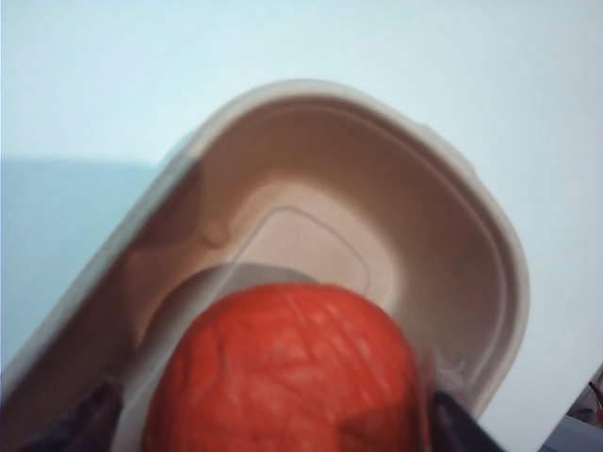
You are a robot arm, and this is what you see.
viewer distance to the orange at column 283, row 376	0.089 m
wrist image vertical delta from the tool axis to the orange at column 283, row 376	up 0.009 m
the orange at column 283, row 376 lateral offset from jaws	right 0.004 m
